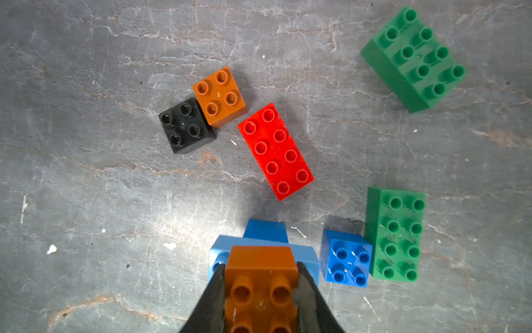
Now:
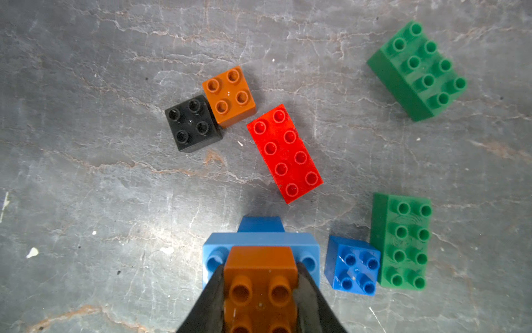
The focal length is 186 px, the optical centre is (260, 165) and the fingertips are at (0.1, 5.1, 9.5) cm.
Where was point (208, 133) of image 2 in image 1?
[201, 135]
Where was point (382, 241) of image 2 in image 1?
[374, 235]
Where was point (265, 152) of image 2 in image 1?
[256, 152]
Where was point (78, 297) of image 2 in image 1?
[94, 288]
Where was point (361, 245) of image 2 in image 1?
[354, 239]
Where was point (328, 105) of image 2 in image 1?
[320, 100]
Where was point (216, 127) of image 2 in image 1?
[208, 129]
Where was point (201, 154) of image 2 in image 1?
[196, 154]
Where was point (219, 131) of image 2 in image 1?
[212, 132]
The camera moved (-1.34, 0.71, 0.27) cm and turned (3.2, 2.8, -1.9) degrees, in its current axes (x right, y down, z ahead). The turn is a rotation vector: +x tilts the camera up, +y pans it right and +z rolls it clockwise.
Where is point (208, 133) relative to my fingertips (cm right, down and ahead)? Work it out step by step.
In image 1: (201, 135)
Lens distortion: small
Without the rotation = (201, 135) rotated by (-3.2, -2.8, 1.9) degrees = (192, 143)
Parallax in x = 192 − 208 = -16 px
Pixels from centre = 192 − 260 = -68 px
Depth = (focal length × move right − pixels from centre × move ahead) ÷ parallax = (186 × (-1.34) − (-68) × 0.27) ÷ (-16) = (-249.24 − (-18.36)) ÷ (-16) = -230.88 ÷ (-16) = 14.4 cm
Right of the camera ≈ -4.0 cm
Down from the camera ≈ -2.3 cm
From the fingertips = (right, down, depth) − fingertips = (-4.0, -2.3, 14.4) − (0.1, 5.1, 9.5) = (-4.1, -7.4, 4.9) cm
Between the fingers? no
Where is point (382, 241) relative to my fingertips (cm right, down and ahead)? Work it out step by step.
In image 1: (374, 235)
Lens distortion: small
Without the rotation = (374, 235) rotated by (-3.2, -2.8, 1.9) degrees = (362, 249)
Parallax in x = 362 − 382 = -20 px
Pixels from centre = 362 − 260 = 102 px
Depth = (focal length × move right − pixels from centre × move ahead) ÷ parallax = (186 × (-1.34) − 102 × 0.27) ÷ (-20) = (-249.24 − 27.54) ÷ (-20) = -276.78 ÷ (-20) = 13.8 cm
Right of the camera ≈ 9.0 cm
Down from the camera ≈ 5.2 cm
From the fingertips = (right, down, depth) − fingertips = (9.0, 5.2, 13.8) − (0.1, 5.1, 9.5) = (8.9, 0.1, 4.3) cm
Between the fingers? no
